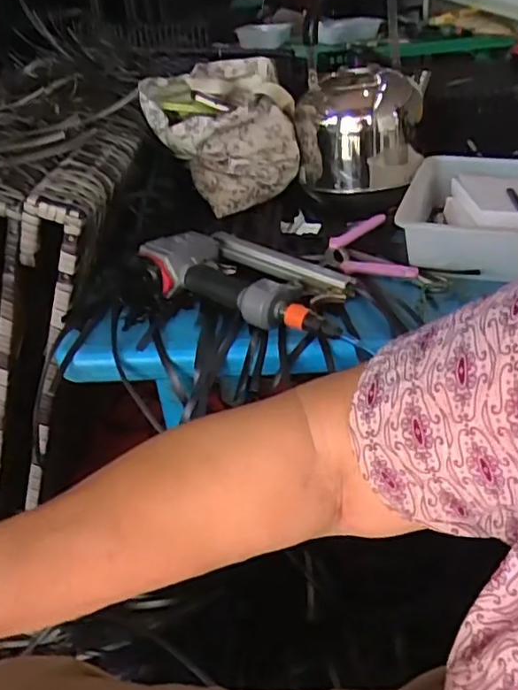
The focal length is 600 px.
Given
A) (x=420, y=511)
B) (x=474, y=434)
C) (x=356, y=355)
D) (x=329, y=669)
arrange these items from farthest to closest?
1. (x=329, y=669)
2. (x=356, y=355)
3. (x=420, y=511)
4. (x=474, y=434)

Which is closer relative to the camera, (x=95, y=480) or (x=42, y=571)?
(x=42, y=571)

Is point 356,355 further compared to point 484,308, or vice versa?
point 356,355

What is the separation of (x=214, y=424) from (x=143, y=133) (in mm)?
699

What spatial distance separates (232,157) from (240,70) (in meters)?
0.204

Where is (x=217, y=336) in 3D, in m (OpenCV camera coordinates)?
(-0.047, -0.010, 0.676)

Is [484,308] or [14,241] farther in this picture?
[14,241]

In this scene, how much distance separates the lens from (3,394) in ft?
2.719

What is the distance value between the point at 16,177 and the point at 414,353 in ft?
1.885

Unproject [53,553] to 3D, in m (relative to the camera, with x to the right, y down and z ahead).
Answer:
(-0.087, 0.089, 0.257)

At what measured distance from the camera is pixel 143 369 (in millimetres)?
678

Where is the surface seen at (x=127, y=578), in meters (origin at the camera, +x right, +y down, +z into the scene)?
(-0.060, 0.108, 0.278)

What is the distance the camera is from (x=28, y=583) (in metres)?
0.251

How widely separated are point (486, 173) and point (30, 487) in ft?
2.696

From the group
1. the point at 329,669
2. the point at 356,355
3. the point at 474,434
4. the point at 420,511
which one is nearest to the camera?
the point at 474,434

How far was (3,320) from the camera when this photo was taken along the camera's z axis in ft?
2.467

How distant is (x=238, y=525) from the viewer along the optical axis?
12.00 inches

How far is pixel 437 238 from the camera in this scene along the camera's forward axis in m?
0.717

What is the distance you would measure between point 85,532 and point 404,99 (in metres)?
0.830

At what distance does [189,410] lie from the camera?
0.640 m

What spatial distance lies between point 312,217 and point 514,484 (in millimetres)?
667

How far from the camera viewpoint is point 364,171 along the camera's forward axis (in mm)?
1048

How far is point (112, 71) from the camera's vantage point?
3.537 ft
